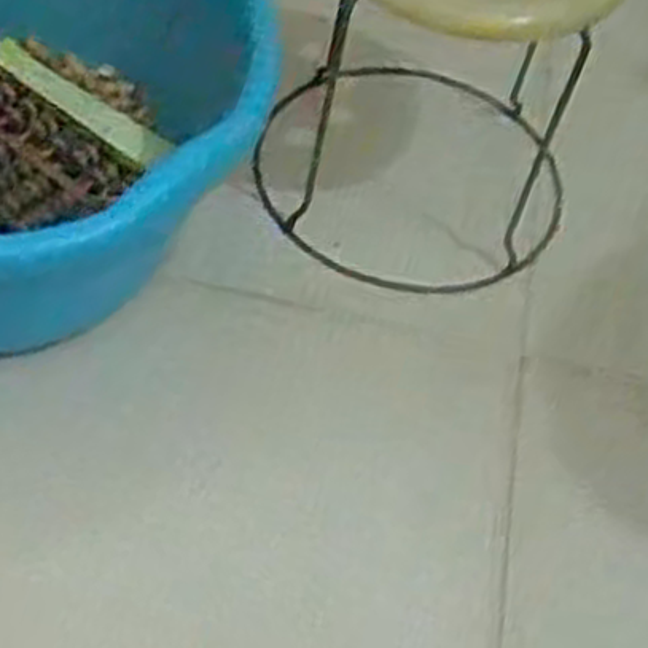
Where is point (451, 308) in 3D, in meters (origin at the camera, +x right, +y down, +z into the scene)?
(0.107, -0.013, 1.085)

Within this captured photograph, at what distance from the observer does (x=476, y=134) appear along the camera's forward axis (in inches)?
47.48

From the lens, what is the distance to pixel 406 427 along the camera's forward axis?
3.381 ft

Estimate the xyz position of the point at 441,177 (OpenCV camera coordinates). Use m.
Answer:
(0.108, -0.136, 1.196)

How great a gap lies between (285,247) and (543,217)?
0.224 m

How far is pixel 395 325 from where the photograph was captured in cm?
107.4

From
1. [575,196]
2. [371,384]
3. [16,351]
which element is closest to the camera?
[16,351]

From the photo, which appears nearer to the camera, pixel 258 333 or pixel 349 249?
pixel 258 333

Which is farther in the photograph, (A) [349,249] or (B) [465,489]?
(A) [349,249]

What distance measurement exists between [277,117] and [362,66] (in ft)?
0.299

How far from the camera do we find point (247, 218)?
1.117 meters

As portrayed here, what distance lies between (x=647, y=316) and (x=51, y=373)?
52.2cm

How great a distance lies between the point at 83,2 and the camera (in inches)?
43.02

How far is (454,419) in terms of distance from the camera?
1035 millimetres

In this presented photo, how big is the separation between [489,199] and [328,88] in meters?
0.182

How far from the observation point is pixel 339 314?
1070mm

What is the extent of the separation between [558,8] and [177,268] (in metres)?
0.367

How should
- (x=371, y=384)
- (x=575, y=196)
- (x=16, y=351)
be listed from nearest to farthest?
(x=16, y=351) < (x=371, y=384) < (x=575, y=196)

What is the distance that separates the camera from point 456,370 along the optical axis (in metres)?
1.058

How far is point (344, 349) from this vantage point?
105.7 cm

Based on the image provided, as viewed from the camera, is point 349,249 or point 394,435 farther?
point 349,249

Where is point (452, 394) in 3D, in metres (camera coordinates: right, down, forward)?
(0.104, 0.057, 1.046)

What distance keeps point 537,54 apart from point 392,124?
149 mm
